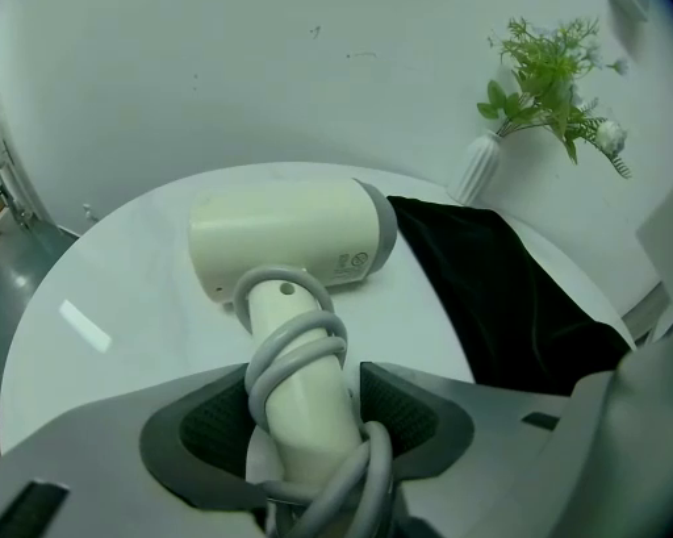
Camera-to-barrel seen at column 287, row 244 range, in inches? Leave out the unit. 4.5
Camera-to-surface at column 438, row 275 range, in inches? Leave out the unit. 7.1
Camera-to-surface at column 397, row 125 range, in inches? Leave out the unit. 11.6
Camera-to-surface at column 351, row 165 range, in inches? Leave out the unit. 14.0
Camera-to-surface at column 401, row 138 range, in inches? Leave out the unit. 12.1
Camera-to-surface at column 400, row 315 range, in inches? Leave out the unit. 6.0
